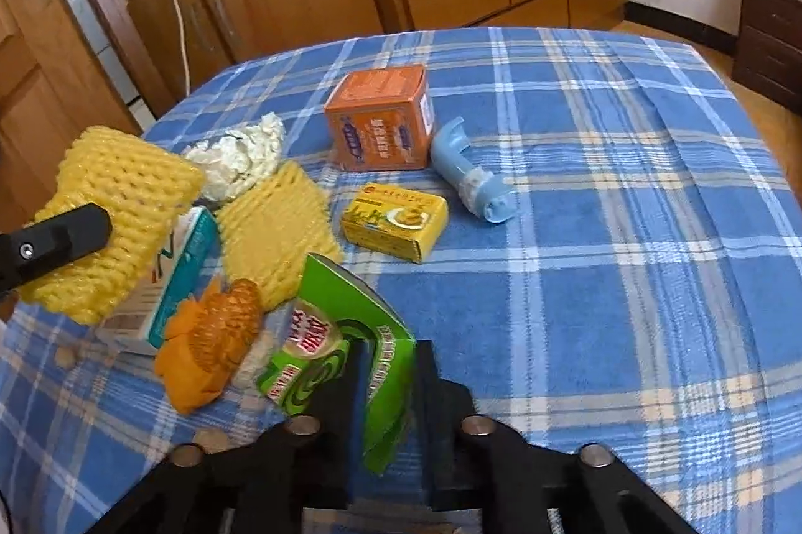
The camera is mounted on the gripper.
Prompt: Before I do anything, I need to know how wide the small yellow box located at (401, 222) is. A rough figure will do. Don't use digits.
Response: Three centimetres

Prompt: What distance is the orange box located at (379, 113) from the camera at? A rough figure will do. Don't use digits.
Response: Eighteen centimetres

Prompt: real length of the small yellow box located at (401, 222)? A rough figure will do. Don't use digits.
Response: Four centimetres

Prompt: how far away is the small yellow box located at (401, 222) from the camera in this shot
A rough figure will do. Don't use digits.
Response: Sixteen centimetres

